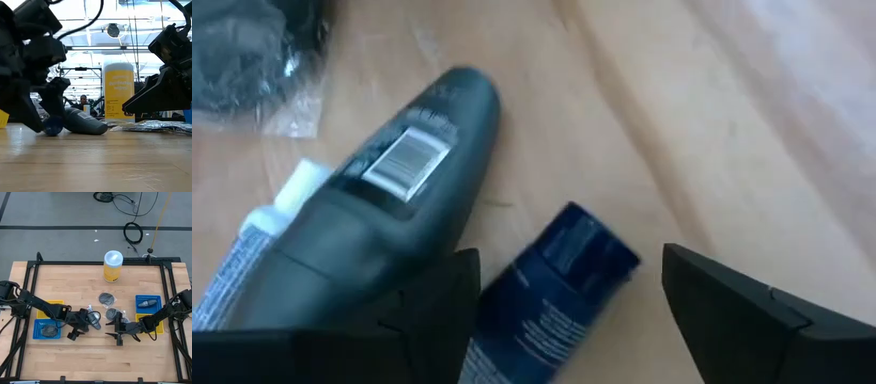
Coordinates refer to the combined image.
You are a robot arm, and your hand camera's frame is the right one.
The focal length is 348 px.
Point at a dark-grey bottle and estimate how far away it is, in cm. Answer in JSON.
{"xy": [386, 214], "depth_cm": 9.5}
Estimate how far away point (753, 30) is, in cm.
13.7
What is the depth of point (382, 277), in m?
0.093
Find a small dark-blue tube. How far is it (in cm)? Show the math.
Position in the image: (561, 281)
Edges: (497, 278), (581, 342)
Apparent size = √((581 − 497)² + (342 − 278)²) = 106 px
Real size ≈ 3.0 cm
Depth = focal length × real size ÷ apparent size = 348 × 3.0 ÷ 106 = 9.8 cm
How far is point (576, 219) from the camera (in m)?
0.100
